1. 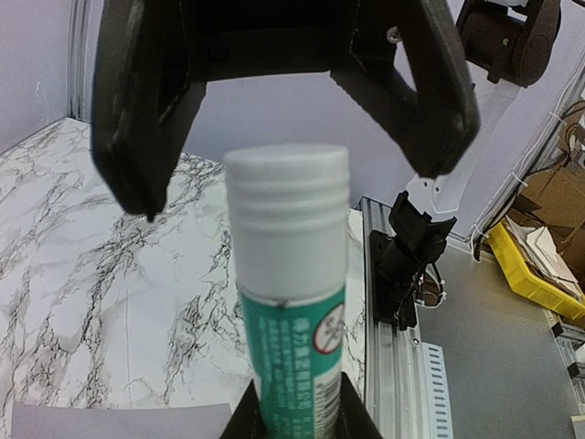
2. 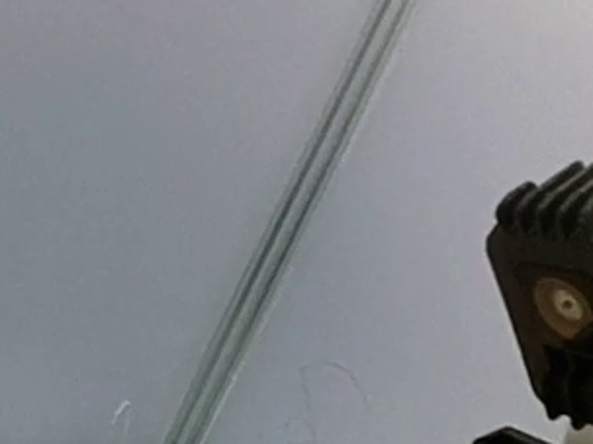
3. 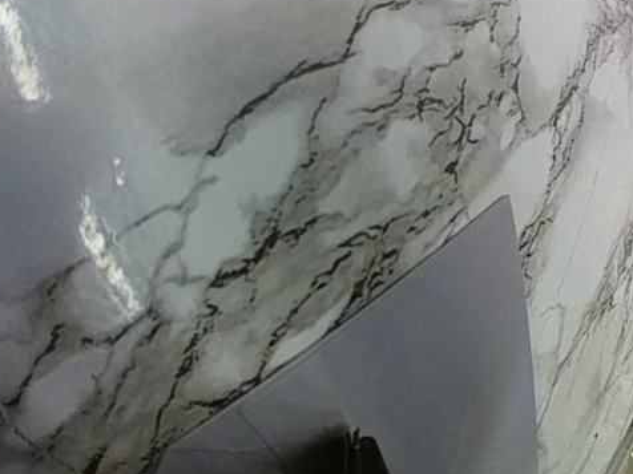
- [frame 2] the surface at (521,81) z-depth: 0.670 m.
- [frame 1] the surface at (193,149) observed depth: 0.628 m.
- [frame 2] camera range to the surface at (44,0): 0.497 m.
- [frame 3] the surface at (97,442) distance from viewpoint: 0.065 m.
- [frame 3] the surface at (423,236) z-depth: 0.105 m.
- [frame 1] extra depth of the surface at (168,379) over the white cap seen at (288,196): 0.220 m.
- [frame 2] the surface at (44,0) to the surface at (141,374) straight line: 0.424 m.
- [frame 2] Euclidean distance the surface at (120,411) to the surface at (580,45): 0.648 m.
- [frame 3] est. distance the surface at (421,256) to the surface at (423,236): 0.005 m.
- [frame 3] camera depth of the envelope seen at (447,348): 0.116 m.
